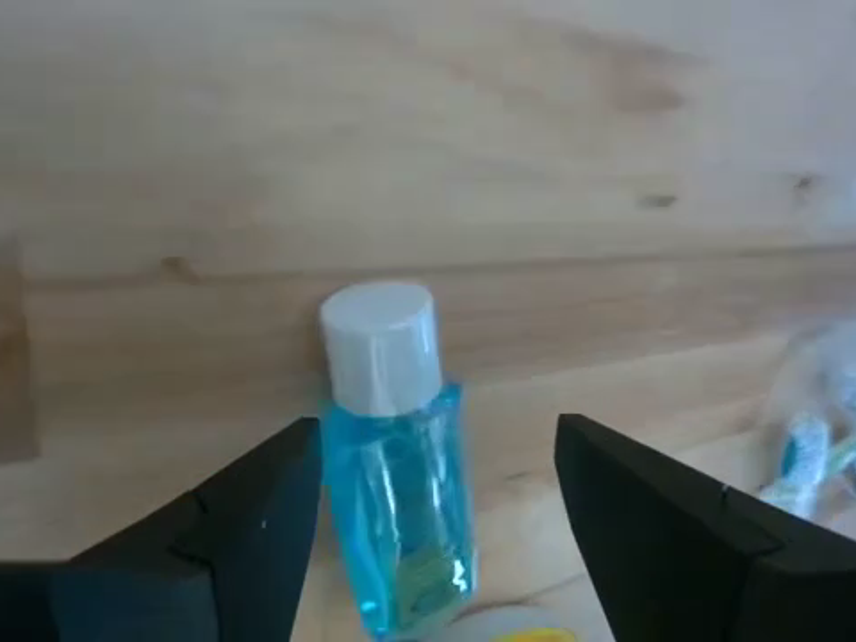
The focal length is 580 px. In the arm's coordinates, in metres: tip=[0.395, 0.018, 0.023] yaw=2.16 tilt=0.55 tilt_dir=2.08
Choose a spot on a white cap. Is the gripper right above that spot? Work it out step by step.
White cap: pixel (378, 314)
Where the gripper would land: (418, 405)
Offset right in the picture ≈ -0.005 m
Offset up in the picture ≈ 0.018 m
Picture right, in the arm's axes = (cos(yaw), sin(yaw)) = (cos(2.16), sin(2.16)) = (-0.556, 0.831)
Picture up, in the arm's axes = (-sin(yaw), cos(yaw)) = (-0.831, -0.556)
Move = offset right · picture right + offset up · picture up = -0.005 · (-0.556, 0.831) + 0.018 · (-0.831, -0.556) = (-0.012, -0.014) m
Goal = tip + move = (0.395, 0.018) + (-0.012, -0.014) = (0.383, 0.004) m
Distance to move = √((-0.012)² + (-0.014)²) = 0.018 m
Lined up (within 0.02 m)? 0.018 < 0.02, so yes
